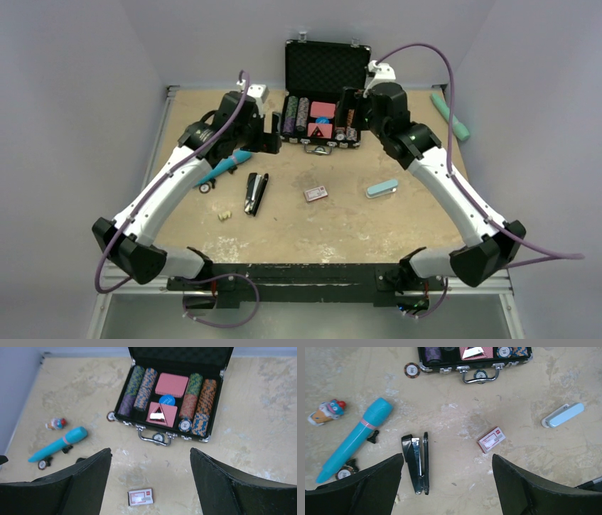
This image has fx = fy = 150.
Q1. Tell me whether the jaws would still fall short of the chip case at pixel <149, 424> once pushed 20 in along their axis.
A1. no

